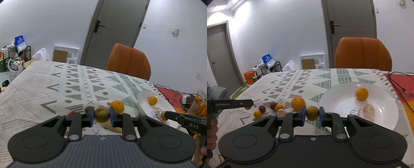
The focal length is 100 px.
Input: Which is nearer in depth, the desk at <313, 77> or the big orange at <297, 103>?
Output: The big orange.
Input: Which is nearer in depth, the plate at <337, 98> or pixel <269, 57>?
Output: The plate at <337, 98>.
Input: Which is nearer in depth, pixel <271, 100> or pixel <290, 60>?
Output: Pixel <271, 100>.
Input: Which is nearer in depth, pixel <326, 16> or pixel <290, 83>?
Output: Pixel <290, 83>.
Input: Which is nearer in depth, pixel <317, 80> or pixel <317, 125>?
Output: Pixel <317, 125>.
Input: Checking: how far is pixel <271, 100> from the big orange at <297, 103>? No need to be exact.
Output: 123 millimetres.
